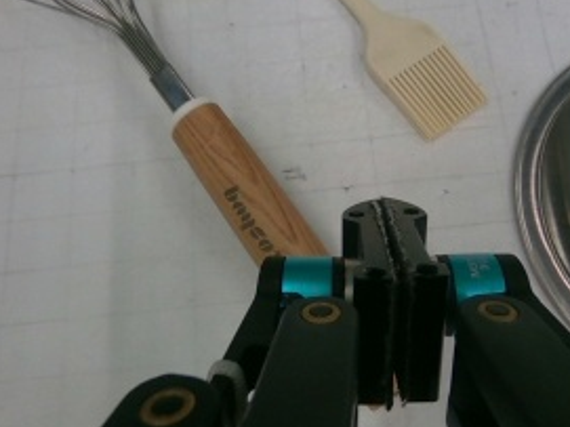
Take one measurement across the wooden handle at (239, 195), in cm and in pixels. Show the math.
Real size ≈ 2.1 cm
Edge pixels: (221, 209), (270, 173)
Size in the image = √((270 - 221)² + (209 - 173)²) = 61 px
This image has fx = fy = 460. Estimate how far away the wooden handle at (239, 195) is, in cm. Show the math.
Depth = focal length × real size / size in the image = 460 × 2.1 / 61 = 15.8 cm
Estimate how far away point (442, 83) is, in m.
0.183
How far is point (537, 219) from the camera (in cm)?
16.9
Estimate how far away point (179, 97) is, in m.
0.165
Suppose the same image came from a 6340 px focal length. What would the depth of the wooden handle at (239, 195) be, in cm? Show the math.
Depth = focal length × real size / size in the image = 6340 × 2.1 / 61 = 218.3 cm
